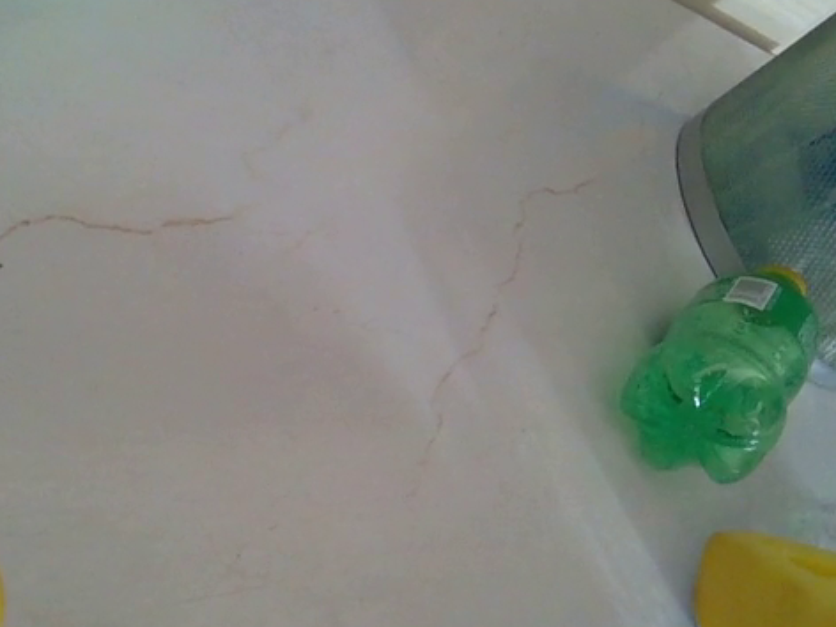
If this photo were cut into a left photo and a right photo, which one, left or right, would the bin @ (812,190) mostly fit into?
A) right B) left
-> A
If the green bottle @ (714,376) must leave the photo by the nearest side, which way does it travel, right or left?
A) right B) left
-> A
